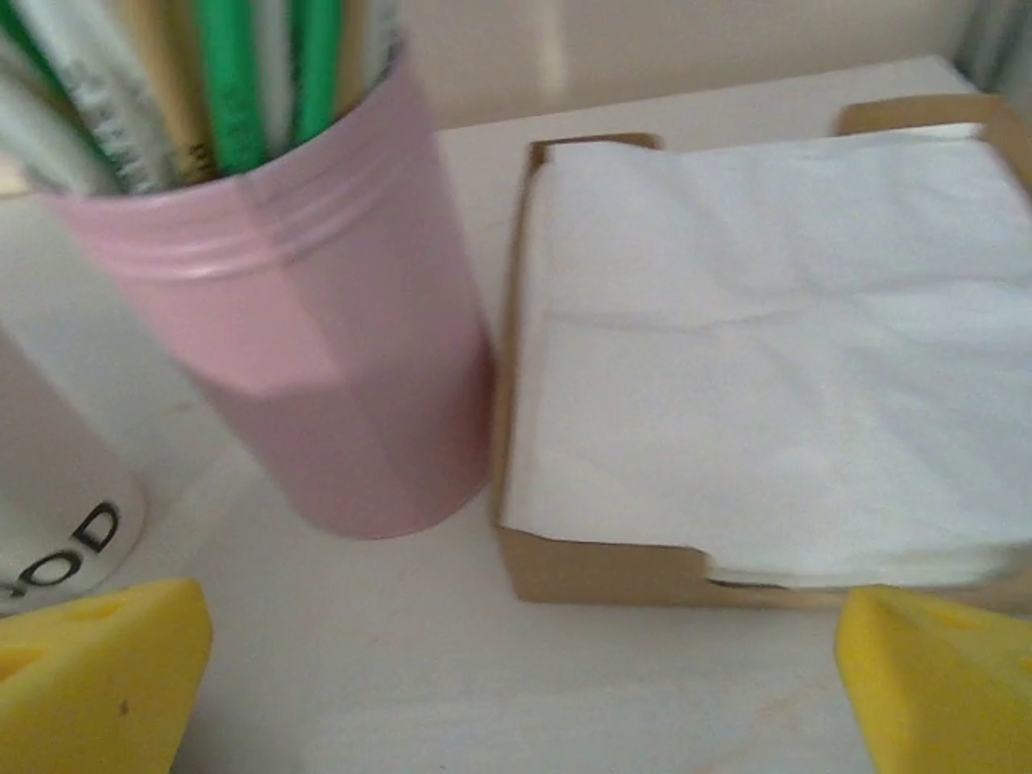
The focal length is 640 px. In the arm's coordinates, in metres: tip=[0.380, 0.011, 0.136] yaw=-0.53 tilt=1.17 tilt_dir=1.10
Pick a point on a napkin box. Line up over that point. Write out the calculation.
Napkin box: pixel (758, 371)
Spot straight below the gripper: (579, 766)
Offset right in the image ≈ 0.071 m
Offset up in the image ≈ 0.109 m
Image right, in the arm's axes = (cos(yaw), sin(yaw)) = (cos(-0.53), sin(-0.53)) = (0.863, -0.506)
Image up, in the arm's axes = (-sin(yaw), cos(yaw)) = (0.506, 0.863)
Move = offset right · image right + offset up · image up = 0.071 · (0.863, -0.506) + 0.109 · (0.506, 0.863) = (0.116, 0.058) m
New position = tip + move = (0.380, 0.011) + (0.116, 0.058) = (0.496, 0.069) m
Length of the move = √(0.116² + 0.058²) = 0.130 m
Lined up already (within 0.02 m)? 0.130 ≥ 0.02, so no
